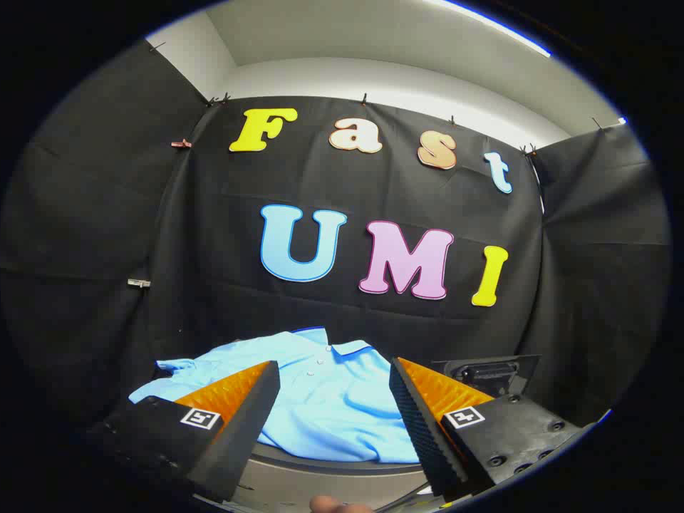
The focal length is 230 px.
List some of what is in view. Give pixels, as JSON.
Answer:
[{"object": "washing machine", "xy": [331, 470]}, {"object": "light blue polo shirt", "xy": [331, 399]}]

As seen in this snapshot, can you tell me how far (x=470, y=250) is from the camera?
899 millimetres

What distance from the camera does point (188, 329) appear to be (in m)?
0.740

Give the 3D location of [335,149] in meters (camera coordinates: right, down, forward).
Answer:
(-0.023, -0.513, 0.879)

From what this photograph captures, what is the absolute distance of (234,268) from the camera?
78.7 centimetres

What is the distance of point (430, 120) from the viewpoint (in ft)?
3.109

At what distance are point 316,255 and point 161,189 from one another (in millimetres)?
739

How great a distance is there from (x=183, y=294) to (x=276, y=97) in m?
1.128

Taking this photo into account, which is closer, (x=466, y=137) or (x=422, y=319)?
(x=422, y=319)

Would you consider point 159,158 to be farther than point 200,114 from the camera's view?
No

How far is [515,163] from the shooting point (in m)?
0.989

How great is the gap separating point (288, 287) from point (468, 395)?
770 mm

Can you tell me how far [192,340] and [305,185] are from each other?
0.836 m

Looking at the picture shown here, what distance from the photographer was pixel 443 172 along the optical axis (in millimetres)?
925

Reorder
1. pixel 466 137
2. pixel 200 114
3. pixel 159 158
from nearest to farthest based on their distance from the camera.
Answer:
pixel 159 158, pixel 200 114, pixel 466 137

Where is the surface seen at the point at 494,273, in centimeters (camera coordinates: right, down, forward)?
(70.0, 7.9, 90.4)

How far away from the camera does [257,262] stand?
79.9cm

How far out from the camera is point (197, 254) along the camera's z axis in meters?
0.771
